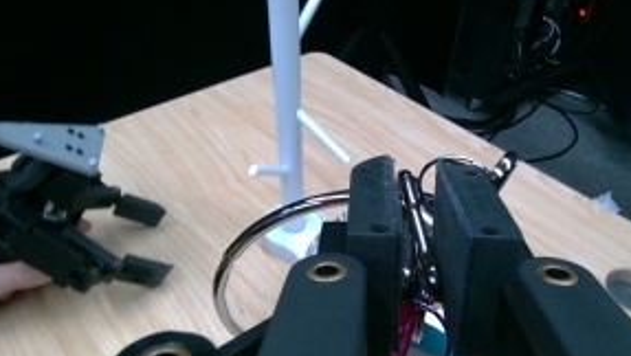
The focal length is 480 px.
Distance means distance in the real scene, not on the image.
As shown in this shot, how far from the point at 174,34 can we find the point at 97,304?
0.823m

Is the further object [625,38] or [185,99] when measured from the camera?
[625,38]

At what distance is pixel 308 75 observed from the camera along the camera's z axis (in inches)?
27.41

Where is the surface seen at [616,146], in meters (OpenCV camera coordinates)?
(1.091, -0.116, 1.607)

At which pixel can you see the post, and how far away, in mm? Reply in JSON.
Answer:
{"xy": [284, 60], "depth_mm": 333}

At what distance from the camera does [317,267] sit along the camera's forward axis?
7.4cm

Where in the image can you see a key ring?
(269, 236)

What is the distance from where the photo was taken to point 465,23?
1527 mm

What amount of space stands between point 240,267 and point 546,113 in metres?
1.696

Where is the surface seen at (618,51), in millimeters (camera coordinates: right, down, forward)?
(1058, -443, 1548)

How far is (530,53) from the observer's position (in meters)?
1.746

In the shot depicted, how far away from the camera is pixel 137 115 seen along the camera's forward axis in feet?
2.048

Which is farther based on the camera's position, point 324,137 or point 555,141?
point 555,141

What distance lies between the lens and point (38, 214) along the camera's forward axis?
0.354 metres

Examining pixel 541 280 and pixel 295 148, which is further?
pixel 295 148

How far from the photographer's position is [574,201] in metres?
0.476

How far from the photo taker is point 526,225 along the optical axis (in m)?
0.453

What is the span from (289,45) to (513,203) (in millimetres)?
294

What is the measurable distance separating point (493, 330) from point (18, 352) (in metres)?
0.403
